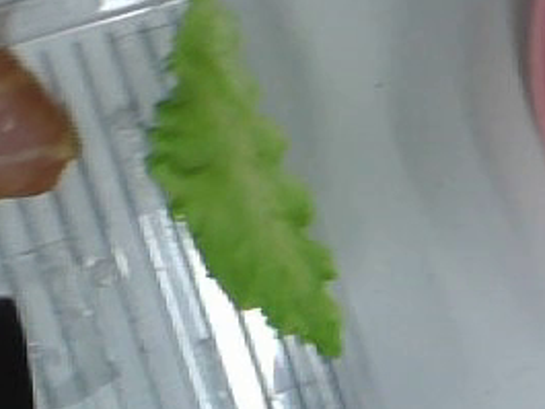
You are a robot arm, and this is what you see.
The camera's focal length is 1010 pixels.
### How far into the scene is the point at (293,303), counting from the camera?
30.5 centimeters.

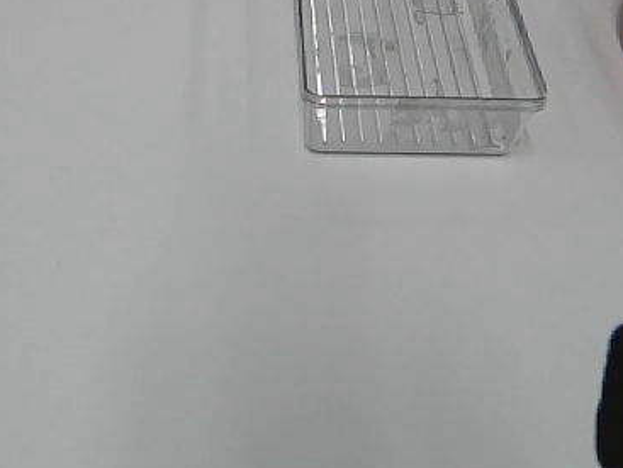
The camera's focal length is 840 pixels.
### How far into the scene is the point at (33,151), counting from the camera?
46.2 centimeters.

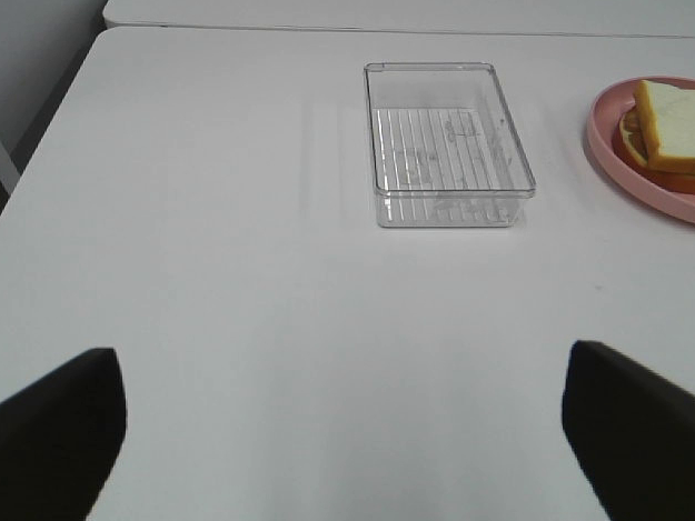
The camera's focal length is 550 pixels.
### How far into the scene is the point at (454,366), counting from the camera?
39.8 centimeters.

